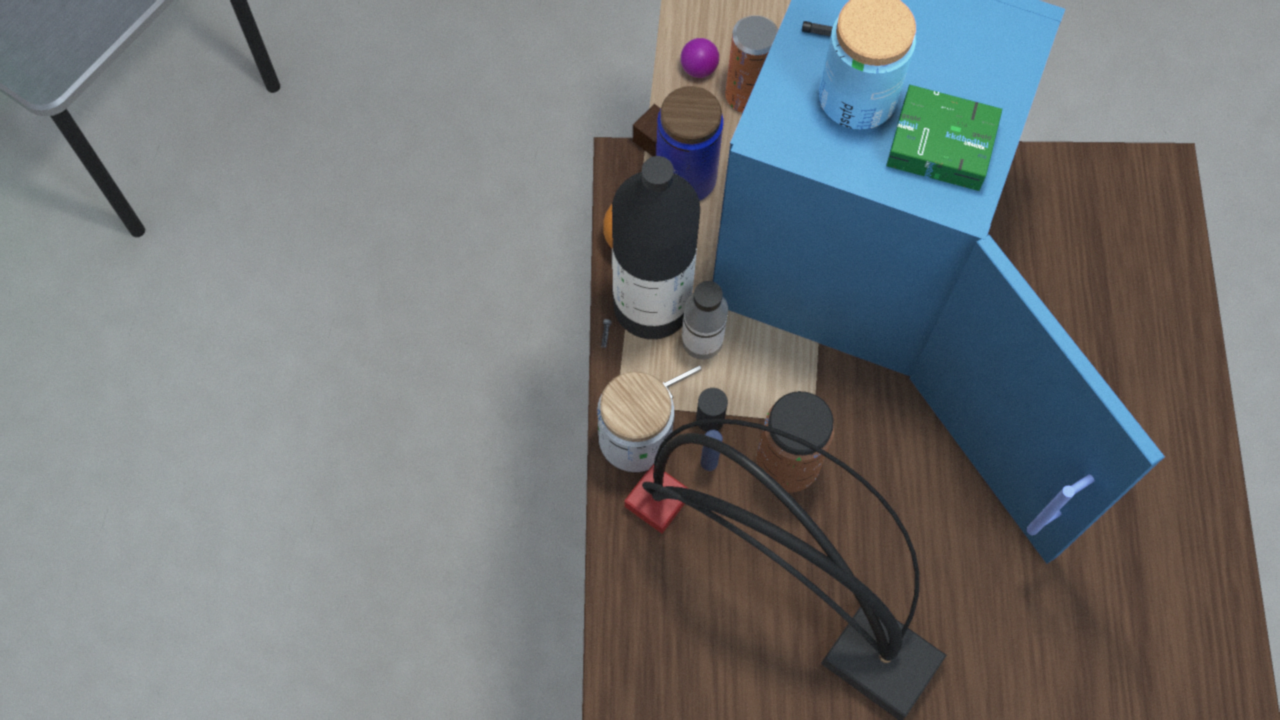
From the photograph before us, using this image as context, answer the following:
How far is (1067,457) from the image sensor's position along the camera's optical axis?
1.412 meters

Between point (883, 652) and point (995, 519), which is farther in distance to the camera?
point (995, 519)

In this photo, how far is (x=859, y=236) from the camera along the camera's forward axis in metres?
1.432

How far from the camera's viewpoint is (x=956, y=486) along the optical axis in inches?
64.07

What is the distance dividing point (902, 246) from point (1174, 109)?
1.695 metres

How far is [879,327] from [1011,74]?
0.309 metres

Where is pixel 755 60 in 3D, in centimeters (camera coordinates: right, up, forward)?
(13.0, 33.6, 168.4)

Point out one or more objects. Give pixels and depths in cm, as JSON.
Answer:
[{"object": "ball", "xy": [699, 57], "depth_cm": 177.3}, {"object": "bottle", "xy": [654, 249], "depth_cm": 147.2}]

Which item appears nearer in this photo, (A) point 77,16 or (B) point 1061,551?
(B) point 1061,551

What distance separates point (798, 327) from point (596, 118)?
1.289m

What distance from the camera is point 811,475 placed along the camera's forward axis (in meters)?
1.578

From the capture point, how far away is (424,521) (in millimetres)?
2563

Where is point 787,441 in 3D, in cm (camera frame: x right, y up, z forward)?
(14.7, -8.1, 150.0)

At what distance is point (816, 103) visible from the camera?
140.0 cm

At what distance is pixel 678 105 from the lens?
1.625 metres

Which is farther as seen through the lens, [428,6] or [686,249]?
[428,6]

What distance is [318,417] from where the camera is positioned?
8.631ft

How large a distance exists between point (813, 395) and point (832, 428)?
0.128 ft
